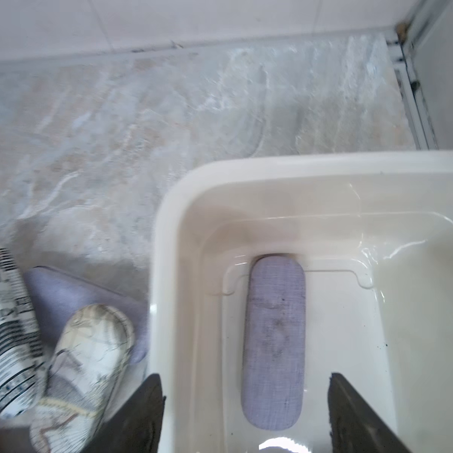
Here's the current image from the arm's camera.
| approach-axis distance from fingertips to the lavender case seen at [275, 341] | 0.122 metres |
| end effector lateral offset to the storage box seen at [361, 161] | Right 0.068 metres |
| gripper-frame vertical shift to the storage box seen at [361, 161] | Up 0.060 metres |
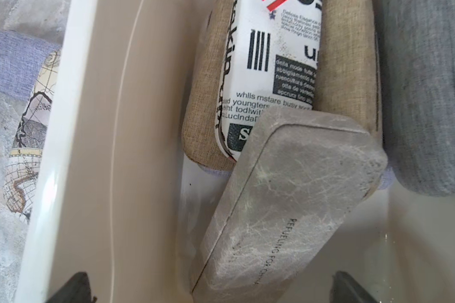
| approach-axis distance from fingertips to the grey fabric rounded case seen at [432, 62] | 0.101 metres |
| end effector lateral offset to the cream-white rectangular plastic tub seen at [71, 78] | Left 0.056 metres |
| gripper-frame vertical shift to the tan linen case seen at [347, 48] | Up 0.042 metres |
